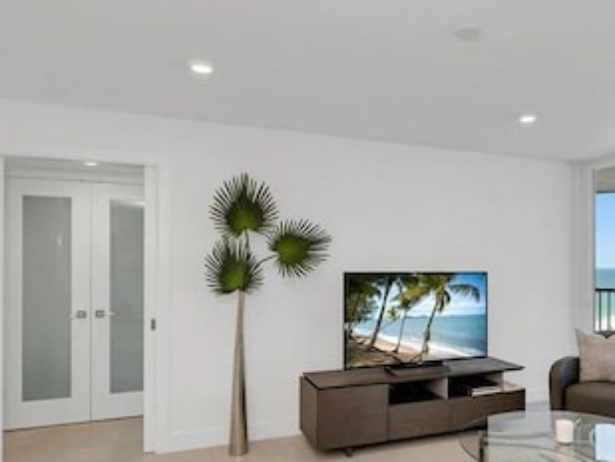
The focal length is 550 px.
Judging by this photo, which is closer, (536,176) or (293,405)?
(293,405)

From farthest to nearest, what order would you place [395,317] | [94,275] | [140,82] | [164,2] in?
[94,275]
[395,317]
[140,82]
[164,2]

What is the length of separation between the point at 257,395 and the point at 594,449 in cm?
251

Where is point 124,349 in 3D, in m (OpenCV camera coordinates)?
(-1.50, 1.03, 5.00)

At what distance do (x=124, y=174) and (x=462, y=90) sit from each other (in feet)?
9.64

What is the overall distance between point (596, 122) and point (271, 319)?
2.81 metres

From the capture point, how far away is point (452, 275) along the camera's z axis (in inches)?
170

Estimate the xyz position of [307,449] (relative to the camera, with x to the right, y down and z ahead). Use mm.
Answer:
(20, 1568, 3878)

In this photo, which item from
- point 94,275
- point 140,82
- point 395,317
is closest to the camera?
point 140,82

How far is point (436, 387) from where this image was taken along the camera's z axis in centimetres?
393

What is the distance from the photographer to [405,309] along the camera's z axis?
164 inches

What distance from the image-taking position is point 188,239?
4160 mm

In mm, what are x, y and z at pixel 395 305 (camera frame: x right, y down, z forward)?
(696, 583, 4147)

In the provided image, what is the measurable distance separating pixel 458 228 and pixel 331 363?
5.42 feet

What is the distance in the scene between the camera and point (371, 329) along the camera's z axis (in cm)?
410

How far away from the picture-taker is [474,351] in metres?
4.30

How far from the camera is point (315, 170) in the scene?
4.41 m

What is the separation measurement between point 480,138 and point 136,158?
257cm

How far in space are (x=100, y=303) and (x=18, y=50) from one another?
2.41 metres

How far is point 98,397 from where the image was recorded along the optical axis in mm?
4916

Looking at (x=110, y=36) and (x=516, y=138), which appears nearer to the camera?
(x=110, y=36)

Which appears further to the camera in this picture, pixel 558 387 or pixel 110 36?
pixel 558 387

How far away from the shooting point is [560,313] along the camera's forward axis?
197 inches
